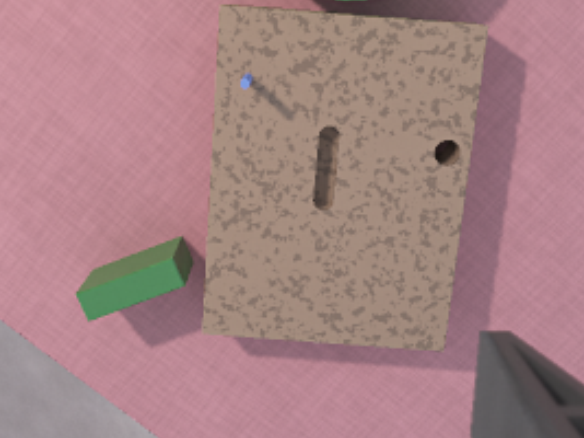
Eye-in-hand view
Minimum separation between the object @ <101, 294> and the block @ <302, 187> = 1 cm
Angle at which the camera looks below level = 75 degrees
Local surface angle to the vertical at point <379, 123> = 90 degrees
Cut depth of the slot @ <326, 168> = 1 cm
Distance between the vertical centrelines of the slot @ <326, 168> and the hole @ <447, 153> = 6 cm
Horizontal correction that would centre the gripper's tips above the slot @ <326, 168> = 5 cm
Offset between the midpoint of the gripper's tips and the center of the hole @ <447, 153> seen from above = 10 cm
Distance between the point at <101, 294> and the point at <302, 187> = 12 cm
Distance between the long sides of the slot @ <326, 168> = 1 cm
